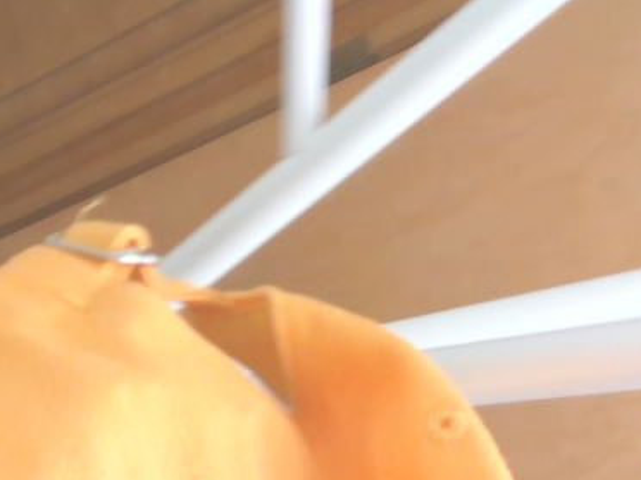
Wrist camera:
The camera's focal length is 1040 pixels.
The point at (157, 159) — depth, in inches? 76in
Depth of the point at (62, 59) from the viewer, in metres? 1.98m
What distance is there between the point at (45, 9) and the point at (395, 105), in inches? 70in
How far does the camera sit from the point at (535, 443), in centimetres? 176cm
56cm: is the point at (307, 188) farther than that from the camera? no
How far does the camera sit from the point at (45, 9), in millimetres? 1990mm
